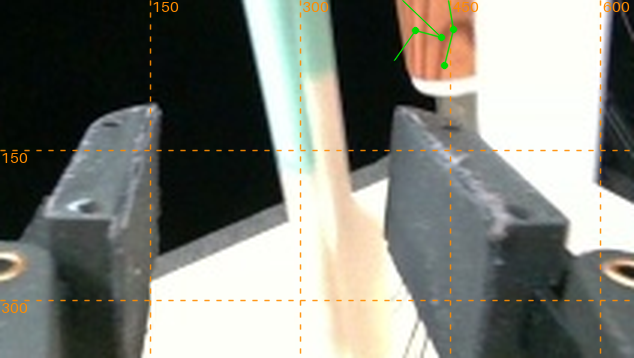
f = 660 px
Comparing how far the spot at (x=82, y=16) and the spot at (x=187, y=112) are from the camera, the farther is the spot at (x=187, y=112).
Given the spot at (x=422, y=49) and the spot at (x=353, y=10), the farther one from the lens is the spot at (x=353, y=10).
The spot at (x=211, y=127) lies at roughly one thousand one hundred seventy-five millimetres from the camera.
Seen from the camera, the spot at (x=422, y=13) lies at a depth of one hundred fifty millimetres.
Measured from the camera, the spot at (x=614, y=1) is one thousand three hundred seventy millimetres away.
